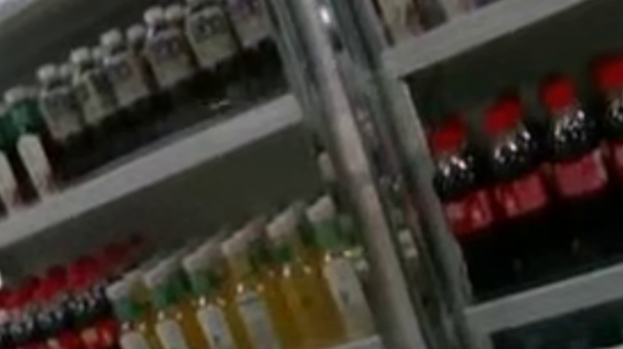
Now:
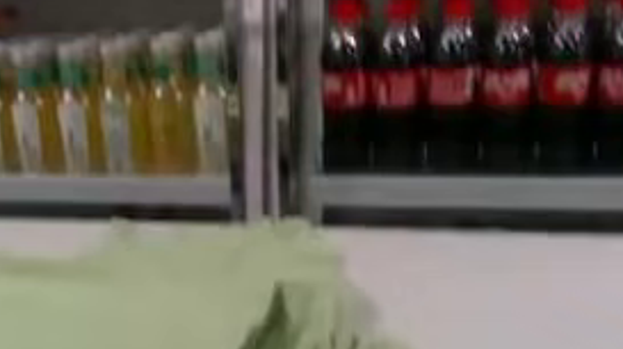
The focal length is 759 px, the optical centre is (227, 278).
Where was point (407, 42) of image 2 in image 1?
[518, 146]
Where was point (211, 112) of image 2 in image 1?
[341, 275]
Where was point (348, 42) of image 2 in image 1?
[457, 166]
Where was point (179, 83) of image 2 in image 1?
[303, 257]
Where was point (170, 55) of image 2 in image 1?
[287, 234]
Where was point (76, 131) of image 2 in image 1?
[219, 331]
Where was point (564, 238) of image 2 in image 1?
out of view
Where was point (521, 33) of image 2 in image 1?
out of view
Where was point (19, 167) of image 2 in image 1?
out of view
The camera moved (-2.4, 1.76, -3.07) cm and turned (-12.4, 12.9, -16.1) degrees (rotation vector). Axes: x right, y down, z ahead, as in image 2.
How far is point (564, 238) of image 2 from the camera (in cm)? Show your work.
In image 1: out of view, so can't triangulate
Depth ≈ 56.7 cm
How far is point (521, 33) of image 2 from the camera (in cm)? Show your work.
In image 1: out of view, so can't triangulate
Depth ≈ 97.1 cm
